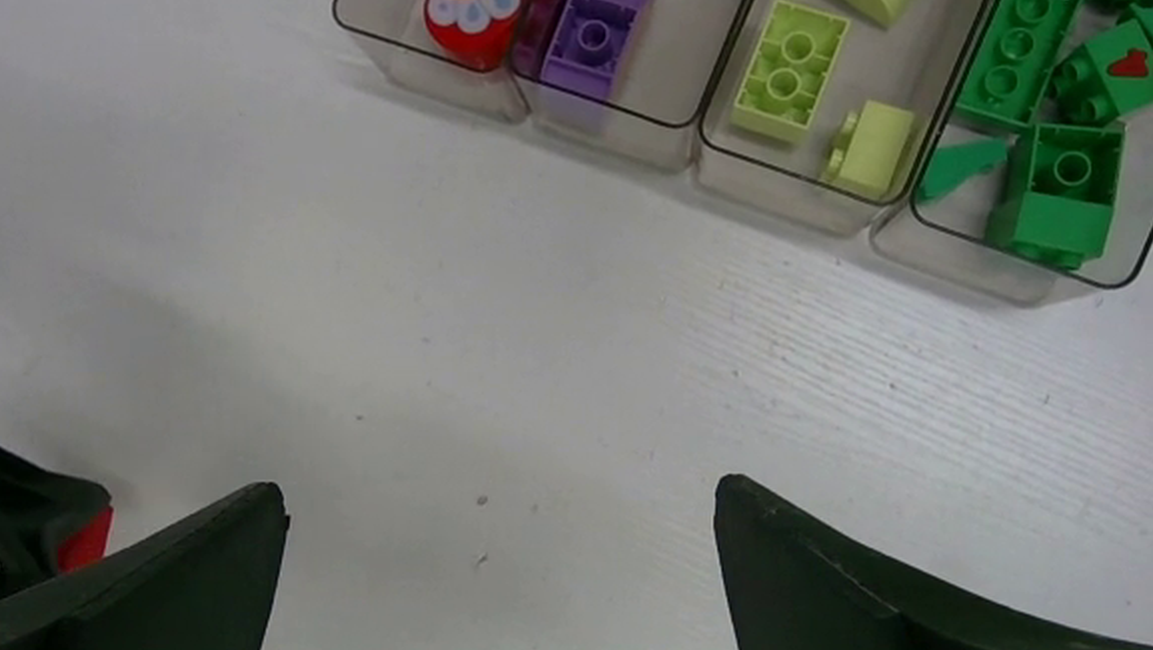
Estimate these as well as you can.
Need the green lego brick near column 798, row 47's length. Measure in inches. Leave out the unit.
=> 2
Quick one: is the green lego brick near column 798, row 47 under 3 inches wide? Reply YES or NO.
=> YES
